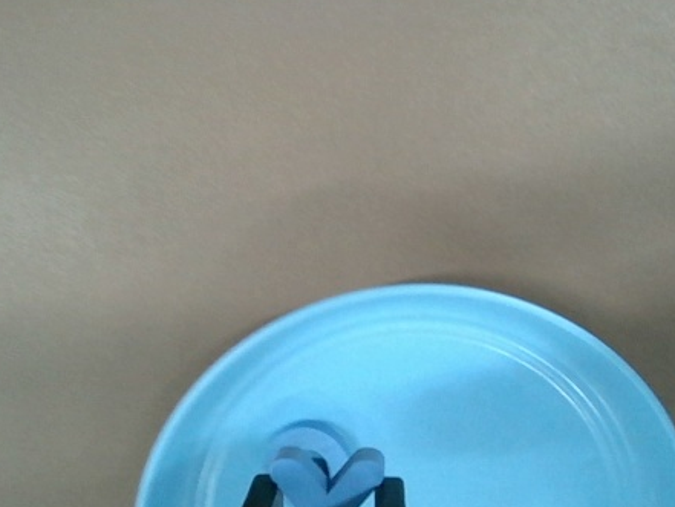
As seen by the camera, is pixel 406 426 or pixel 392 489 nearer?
pixel 392 489

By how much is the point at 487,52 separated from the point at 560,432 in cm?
13.7

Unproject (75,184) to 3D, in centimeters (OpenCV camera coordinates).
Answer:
(-9.2, -2.4, 21.6)

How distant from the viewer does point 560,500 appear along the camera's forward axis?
0.213 m

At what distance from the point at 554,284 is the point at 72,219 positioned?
175 millimetres

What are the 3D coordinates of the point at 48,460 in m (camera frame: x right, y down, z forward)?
(-0.112, 0.080, 0.227)

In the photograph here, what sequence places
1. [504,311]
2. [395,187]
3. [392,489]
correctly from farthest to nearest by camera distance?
[395,187] > [504,311] > [392,489]

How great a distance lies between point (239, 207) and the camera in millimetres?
214

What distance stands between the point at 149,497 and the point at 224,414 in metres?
0.037

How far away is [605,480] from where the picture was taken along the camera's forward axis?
20.8cm

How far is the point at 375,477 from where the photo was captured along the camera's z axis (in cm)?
14.0

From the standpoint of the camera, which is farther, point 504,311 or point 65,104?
point 65,104

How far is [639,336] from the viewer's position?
211mm

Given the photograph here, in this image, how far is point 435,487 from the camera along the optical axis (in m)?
0.215

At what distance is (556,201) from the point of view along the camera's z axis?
208 mm

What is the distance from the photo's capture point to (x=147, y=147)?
0.214 m

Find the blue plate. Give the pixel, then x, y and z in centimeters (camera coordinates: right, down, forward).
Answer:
[544,437], at (7.6, 6.8, 21.0)

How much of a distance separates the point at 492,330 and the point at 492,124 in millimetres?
71
